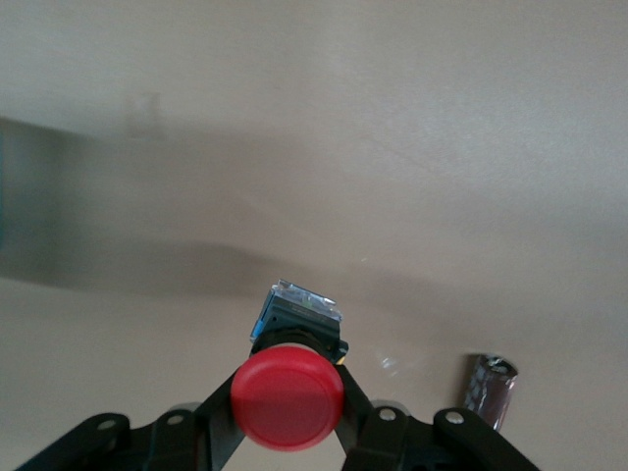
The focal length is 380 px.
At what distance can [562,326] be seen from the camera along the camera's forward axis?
0.29m

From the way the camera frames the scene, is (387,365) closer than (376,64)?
No

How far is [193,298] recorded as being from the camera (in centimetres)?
27.6

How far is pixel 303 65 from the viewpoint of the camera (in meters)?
0.24

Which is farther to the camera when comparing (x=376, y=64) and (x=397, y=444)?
(x=376, y=64)

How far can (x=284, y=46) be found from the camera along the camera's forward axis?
0.23 metres

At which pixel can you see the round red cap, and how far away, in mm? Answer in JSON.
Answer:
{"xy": [287, 396], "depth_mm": 125}

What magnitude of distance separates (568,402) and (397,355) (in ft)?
0.50

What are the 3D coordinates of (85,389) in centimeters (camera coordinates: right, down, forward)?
(-18.0, 11.6, 29.4)

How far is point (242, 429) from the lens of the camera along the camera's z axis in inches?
5.05

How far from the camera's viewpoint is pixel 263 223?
26.2cm

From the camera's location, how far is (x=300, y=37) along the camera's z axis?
0.758 ft

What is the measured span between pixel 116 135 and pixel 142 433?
198 mm

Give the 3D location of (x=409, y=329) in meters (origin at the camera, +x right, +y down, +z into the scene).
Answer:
(0.070, 0.068, 0.288)

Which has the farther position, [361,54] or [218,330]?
[218,330]

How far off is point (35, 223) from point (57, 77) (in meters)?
0.10

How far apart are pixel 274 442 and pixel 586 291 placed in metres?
0.27

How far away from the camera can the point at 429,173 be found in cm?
25.6
